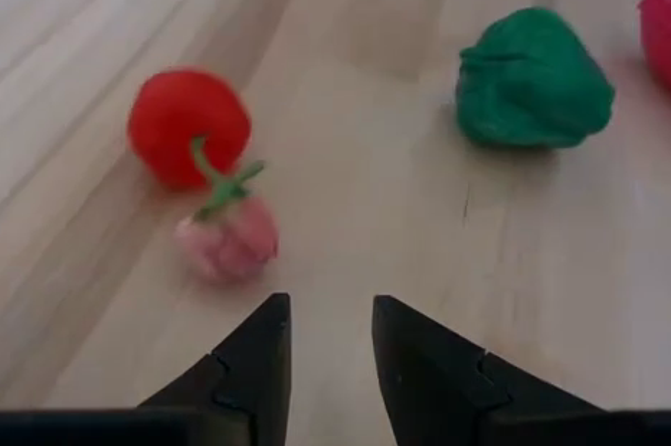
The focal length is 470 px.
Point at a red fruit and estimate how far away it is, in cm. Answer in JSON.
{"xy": [189, 107], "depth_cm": 14.4}
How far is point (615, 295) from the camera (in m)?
0.158
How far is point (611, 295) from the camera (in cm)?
15.8
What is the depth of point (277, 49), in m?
0.205
